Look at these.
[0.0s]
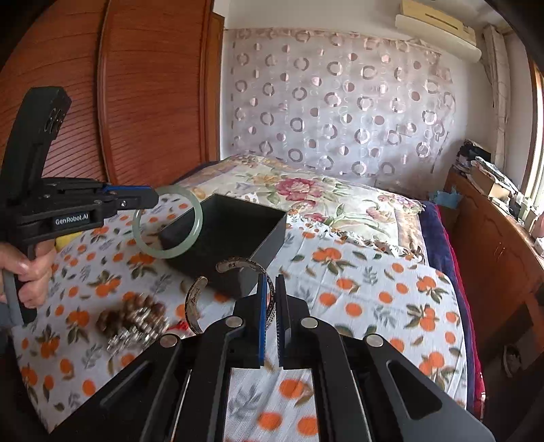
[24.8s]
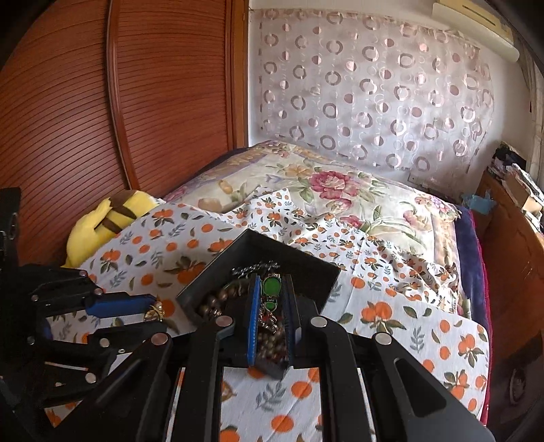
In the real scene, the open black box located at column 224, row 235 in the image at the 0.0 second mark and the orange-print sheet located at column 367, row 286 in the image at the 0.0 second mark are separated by 221 mm, point to point.
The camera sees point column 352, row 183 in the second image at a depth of 1040 mm.
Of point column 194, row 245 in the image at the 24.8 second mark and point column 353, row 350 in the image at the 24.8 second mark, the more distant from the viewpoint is point column 194, row 245 in the image at the 24.8 second mark.
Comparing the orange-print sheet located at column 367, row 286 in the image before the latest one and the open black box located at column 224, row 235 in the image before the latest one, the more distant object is the open black box.
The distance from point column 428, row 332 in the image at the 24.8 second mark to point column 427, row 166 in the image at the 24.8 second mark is 1892 mm.
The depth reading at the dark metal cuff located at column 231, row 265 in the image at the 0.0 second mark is 145 mm.
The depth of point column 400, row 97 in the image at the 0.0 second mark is 1343 mm.
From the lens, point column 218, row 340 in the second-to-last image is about 67 mm away.
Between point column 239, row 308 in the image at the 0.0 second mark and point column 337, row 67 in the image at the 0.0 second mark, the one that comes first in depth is point column 239, row 308 in the image at the 0.0 second mark.
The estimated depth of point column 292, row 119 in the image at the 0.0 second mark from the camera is 1875 mm.
